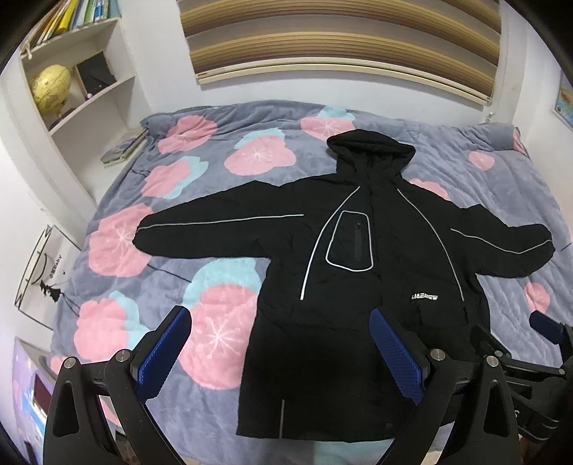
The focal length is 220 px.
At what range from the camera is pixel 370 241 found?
48.6 centimetres

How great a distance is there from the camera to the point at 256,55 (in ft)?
2.081

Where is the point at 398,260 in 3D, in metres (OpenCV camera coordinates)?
(0.258, 0.041, 0.448)

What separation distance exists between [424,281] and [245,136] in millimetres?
779

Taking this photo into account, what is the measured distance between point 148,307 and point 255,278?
27.5 cm

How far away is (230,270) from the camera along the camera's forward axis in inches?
18.96

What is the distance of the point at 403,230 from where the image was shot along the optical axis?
491 mm

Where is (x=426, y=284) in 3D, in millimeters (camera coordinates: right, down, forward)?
(314, 92, 405)

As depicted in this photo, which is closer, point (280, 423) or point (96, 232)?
point (280, 423)

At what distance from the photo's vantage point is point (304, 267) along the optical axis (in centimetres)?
46.0

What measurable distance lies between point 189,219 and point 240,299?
27.6 centimetres

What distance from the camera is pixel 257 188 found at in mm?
597

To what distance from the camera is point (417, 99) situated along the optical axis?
0.706 m

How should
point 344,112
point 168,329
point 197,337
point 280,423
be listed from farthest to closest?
point 344,112 > point 197,337 > point 280,423 > point 168,329

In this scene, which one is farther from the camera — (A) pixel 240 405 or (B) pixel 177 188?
(B) pixel 177 188

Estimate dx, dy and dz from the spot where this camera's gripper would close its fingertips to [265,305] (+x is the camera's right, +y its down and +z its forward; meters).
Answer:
(-0.034, 0.087, 0.286)

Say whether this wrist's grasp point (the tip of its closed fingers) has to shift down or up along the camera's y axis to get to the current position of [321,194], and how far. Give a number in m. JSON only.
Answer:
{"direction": "up", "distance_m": 0.163}

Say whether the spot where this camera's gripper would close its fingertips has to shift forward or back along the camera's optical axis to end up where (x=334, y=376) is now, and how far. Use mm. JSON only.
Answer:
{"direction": "forward", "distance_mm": 194}

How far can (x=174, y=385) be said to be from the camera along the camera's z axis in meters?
0.331

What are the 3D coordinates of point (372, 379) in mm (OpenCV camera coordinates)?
(156, 241, 311)

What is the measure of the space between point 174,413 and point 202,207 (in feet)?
1.714

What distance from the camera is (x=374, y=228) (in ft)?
1.654

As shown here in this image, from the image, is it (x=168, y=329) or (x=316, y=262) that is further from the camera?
(x=316, y=262)

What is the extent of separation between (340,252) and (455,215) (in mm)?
389

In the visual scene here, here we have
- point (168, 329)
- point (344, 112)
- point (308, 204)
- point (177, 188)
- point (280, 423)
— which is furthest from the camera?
point (344, 112)

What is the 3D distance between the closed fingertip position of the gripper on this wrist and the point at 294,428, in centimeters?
29.2

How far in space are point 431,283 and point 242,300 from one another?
0.415 meters
